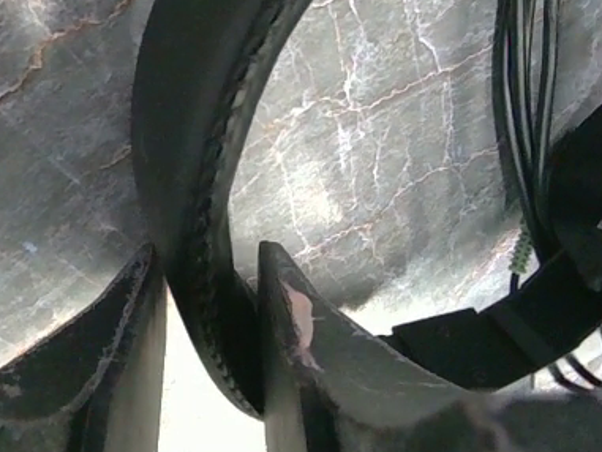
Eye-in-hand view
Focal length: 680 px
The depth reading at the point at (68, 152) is five inches.
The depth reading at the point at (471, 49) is seven inches.
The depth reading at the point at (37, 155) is five inches.
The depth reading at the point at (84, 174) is five inches.
